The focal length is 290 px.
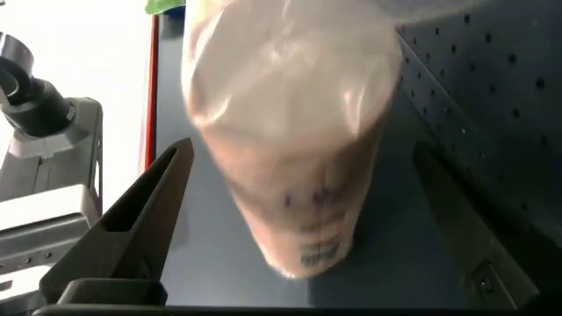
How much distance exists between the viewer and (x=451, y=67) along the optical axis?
10.26 inches

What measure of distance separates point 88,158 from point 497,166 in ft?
1.744

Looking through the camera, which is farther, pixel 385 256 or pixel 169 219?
pixel 385 256

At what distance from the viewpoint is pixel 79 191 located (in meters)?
0.410

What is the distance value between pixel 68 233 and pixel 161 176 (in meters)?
0.395

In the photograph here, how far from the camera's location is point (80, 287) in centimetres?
6.1

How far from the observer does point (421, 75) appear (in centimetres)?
30.6

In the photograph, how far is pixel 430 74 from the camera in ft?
0.955

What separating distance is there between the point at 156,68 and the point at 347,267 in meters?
0.352

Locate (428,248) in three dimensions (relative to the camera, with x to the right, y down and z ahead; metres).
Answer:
(0.114, 0.070, 0.223)

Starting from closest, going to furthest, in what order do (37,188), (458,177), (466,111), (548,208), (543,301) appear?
(543,301), (458,177), (548,208), (466,111), (37,188)

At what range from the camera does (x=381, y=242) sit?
23.1cm

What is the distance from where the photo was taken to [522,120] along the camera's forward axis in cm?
19.9

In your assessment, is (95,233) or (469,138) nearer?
(95,233)

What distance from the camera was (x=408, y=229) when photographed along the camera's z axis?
23.3cm

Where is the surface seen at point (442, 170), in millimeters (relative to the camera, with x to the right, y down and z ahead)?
(56, 4, 100)

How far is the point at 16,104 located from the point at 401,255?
531mm

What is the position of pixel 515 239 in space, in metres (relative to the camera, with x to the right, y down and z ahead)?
(0.060, 0.021, 0.074)

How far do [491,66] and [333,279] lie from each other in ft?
0.665

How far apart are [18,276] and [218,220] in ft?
0.971

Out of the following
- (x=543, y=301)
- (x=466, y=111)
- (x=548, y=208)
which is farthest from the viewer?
(x=466, y=111)

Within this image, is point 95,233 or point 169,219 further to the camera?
point 169,219

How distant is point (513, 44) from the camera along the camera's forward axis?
197 mm
